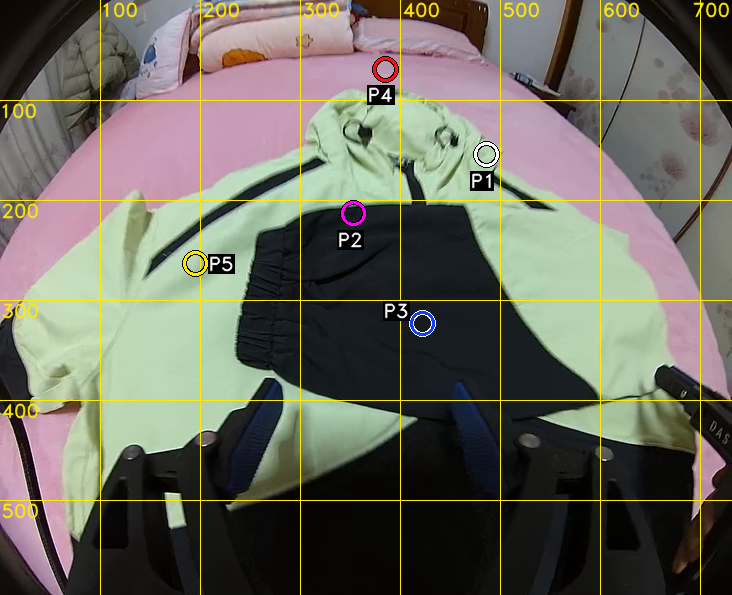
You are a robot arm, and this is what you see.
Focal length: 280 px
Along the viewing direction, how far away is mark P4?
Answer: 23.4 in
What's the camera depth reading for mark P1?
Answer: 10.8 in
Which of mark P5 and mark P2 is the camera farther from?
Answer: mark P2
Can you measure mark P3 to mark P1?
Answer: 9.5 in
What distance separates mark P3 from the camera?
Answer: 7.0 in
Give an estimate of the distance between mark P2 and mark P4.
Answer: 28.6 in
